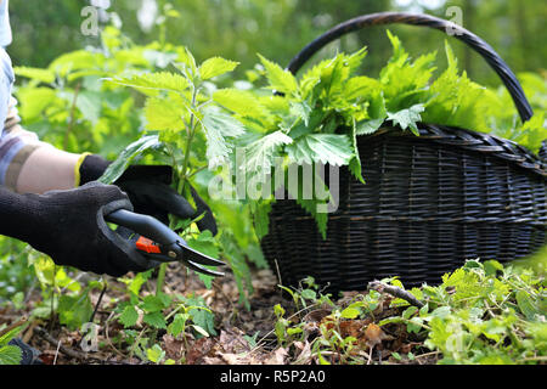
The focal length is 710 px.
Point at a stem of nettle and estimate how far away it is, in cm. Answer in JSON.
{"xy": [185, 176], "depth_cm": 96.2}
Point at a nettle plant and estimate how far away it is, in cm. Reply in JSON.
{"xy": [193, 152], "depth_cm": 100.6}
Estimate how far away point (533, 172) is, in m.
0.990
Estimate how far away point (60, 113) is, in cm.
130.2
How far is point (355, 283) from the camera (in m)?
0.996
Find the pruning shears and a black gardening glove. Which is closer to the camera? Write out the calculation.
Pruning shears: at (162, 242), depth ≈ 84.5 cm
Black gardening glove: at (152, 192), depth ≈ 94.6 cm
Comparison: 84.5 < 94.6
Answer: pruning shears
